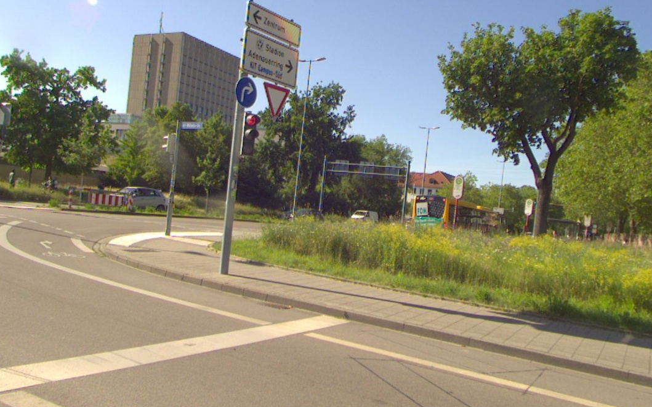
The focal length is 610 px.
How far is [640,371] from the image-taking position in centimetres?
799

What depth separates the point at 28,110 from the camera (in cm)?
4930

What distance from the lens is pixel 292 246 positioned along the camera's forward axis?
52.1 ft

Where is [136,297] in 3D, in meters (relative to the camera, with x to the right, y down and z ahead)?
(-2.88, 1.37, 9.04)

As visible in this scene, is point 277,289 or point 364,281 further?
point 364,281

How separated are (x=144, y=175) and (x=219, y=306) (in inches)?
2837

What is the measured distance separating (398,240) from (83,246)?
7900 mm

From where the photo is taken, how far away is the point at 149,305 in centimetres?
853

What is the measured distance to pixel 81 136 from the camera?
4433 cm

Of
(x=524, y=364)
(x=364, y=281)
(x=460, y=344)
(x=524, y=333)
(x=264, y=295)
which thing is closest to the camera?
(x=524, y=364)

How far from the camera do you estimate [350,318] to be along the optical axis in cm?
962

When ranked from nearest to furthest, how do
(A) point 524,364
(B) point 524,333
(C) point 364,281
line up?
(A) point 524,364 → (B) point 524,333 → (C) point 364,281

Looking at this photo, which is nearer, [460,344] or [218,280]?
[460,344]

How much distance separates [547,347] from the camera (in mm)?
8747

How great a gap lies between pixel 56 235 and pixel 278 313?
952cm

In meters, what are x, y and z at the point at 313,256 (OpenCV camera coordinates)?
(-0.32, 1.27, 15.10)

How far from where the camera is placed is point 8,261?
1089 centimetres

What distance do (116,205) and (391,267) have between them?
852 inches

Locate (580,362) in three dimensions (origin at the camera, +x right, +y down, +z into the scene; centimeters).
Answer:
(332, 200, 809)

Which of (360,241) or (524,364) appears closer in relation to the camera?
(524,364)

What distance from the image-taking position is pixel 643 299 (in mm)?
11948

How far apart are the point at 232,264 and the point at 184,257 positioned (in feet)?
3.93

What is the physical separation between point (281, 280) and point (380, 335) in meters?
3.99
